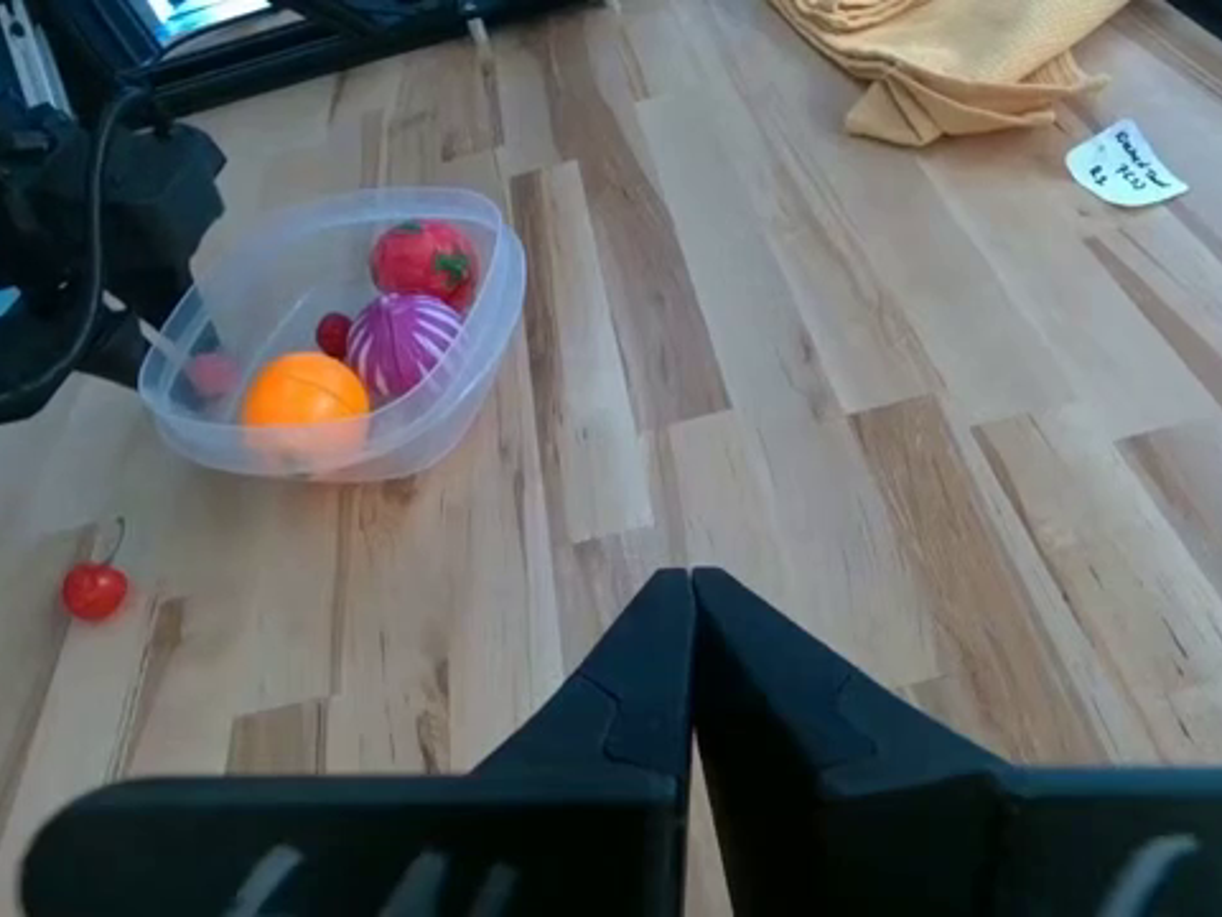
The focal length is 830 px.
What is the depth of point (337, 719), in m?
0.309
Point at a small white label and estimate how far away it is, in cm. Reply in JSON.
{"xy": [1116, 164], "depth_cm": 41.4}
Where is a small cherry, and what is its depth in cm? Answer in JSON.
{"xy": [98, 584], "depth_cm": 35.5}
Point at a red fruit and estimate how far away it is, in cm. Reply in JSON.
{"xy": [426, 263], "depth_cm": 39.7}
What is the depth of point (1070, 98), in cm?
44.0
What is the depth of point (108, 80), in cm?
63.6
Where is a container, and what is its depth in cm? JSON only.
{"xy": [288, 278], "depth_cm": 44.4}
